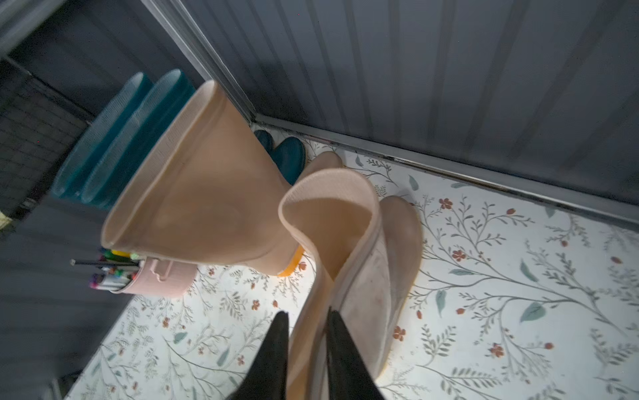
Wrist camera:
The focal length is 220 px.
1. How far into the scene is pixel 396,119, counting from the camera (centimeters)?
38.7cm
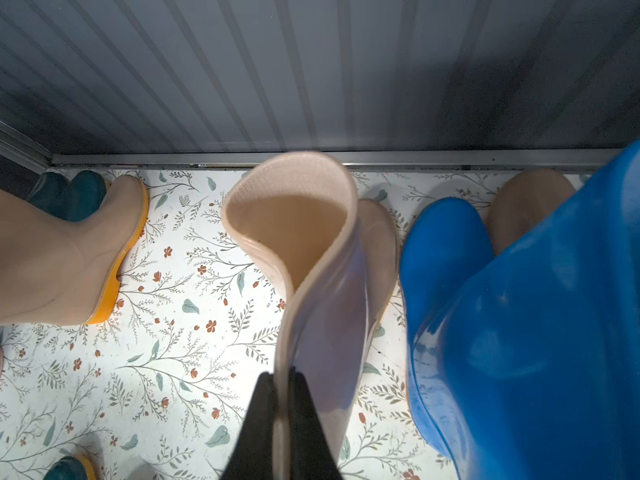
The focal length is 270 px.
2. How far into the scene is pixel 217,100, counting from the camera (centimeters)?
36.4cm
